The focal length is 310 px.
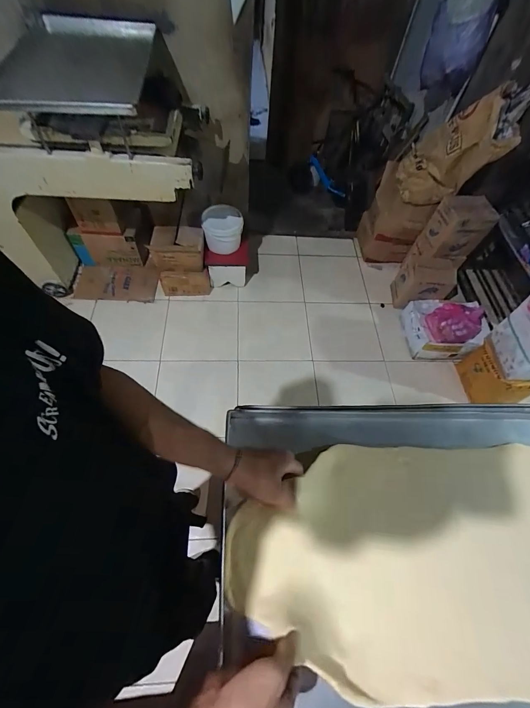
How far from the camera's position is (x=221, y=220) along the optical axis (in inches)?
66.41

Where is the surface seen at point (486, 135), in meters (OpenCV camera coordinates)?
(0.880, -0.868, 1.228)

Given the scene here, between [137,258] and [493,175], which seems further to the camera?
[137,258]

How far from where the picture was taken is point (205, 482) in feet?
4.39

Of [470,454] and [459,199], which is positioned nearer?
[470,454]

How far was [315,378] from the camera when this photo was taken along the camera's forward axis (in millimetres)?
1655

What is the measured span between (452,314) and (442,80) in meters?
1.30

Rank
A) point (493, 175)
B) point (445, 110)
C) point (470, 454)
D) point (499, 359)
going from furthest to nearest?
point (445, 110) → point (493, 175) → point (499, 359) → point (470, 454)

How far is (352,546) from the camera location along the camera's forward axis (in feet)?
1.55

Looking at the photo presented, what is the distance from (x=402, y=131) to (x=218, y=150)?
4.875ft

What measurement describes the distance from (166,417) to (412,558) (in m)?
0.41

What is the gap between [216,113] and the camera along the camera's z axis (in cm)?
227.7

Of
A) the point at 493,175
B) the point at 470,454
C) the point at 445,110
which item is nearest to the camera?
the point at 470,454

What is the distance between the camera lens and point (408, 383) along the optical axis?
1.58 metres

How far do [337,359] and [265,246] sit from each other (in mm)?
949

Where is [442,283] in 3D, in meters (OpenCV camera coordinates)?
(0.923, -0.368, 1.618)

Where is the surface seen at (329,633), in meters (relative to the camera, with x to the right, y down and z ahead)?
(0.086, 0.368, 0.416)

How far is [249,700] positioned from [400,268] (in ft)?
6.71

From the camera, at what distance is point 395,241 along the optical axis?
6.134 ft

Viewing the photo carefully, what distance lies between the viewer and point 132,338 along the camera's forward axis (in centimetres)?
171.1

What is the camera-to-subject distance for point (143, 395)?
0.41 metres

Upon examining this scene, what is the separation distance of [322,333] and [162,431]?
149.4cm

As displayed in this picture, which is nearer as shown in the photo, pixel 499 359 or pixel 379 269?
pixel 499 359
